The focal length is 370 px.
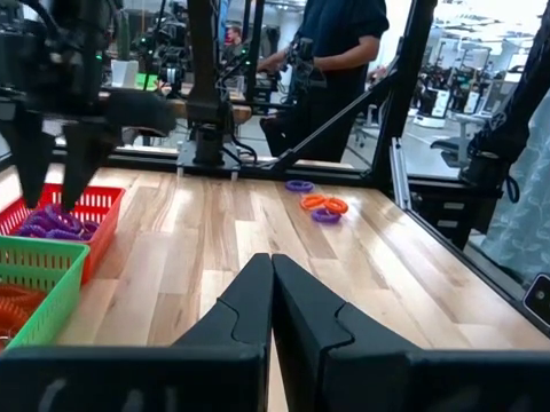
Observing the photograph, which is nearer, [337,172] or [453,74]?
[337,172]

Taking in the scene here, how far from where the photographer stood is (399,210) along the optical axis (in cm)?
71.1

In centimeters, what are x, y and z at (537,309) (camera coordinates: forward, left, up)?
(42.4, -28.3, -11.3)

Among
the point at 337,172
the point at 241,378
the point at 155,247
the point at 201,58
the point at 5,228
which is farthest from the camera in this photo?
the point at 337,172

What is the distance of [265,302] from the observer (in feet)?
0.242

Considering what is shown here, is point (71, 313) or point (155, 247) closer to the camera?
point (71, 313)

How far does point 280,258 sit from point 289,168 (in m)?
0.695

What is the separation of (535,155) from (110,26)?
2897mm

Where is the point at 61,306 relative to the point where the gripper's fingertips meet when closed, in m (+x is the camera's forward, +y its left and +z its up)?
(0.178, 0.176, -0.062)

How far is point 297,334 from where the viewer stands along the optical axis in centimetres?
7.5

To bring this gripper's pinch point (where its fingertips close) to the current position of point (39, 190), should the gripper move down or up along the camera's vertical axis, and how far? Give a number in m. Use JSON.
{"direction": "up", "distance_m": 0.034}

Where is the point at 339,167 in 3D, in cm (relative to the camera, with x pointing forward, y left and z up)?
(84.3, -14.1, 8.5)

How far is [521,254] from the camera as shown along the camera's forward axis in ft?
8.710

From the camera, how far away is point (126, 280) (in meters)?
0.383

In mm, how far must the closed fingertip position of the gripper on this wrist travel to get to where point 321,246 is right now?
426

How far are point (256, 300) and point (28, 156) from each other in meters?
0.306

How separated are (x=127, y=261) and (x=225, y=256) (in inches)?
4.60

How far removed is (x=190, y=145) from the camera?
0.821 metres

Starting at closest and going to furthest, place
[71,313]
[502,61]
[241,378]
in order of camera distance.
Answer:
1. [241,378]
2. [71,313]
3. [502,61]

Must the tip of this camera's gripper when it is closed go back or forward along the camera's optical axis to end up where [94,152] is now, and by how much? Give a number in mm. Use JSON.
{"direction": "forward", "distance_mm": 196}

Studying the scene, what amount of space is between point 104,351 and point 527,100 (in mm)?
918

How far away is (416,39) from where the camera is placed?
2.333 ft

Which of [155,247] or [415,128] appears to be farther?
[415,128]

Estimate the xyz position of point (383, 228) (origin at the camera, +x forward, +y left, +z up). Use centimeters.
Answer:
(62.4, -17.5, -3.7)

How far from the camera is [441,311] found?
0.423m

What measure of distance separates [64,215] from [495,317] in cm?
51.5

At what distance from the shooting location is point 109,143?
31.8 cm
